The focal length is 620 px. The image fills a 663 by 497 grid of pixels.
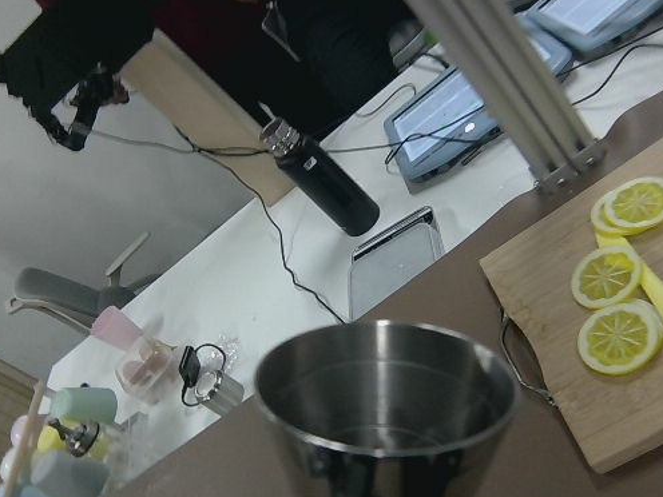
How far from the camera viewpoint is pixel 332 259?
1.020m

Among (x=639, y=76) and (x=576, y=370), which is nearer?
(x=576, y=370)

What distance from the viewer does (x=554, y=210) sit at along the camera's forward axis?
1.926 ft

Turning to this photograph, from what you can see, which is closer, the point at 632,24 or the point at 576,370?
the point at 576,370

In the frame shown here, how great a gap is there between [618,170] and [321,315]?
0.496m

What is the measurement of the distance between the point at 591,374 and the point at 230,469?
1.355 ft

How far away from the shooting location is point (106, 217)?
2656 millimetres

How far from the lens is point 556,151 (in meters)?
0.595

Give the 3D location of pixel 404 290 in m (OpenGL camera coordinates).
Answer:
(0.080, -0.046, -0.683)

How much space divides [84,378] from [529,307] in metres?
1.125

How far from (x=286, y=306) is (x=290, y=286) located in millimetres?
43

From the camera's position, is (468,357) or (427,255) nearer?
(468,357)

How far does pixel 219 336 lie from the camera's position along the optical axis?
1.102m

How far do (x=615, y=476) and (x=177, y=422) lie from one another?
754 mm

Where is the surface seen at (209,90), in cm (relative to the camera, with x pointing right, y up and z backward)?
(-22.7, 29.4, -115.8)

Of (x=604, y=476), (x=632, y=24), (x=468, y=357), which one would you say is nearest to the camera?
(x=468, y=357)

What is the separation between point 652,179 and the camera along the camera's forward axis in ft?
1.722

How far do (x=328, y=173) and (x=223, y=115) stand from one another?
0.339 metres

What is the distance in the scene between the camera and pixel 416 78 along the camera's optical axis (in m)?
1.223

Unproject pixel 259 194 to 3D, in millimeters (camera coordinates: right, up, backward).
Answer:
(-147, 111, -1274)

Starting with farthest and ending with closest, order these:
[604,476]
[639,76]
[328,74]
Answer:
[328,74], [639,76], [604,476]

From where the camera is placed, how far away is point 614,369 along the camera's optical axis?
1.454 ft

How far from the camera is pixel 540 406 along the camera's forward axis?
1.606 ft
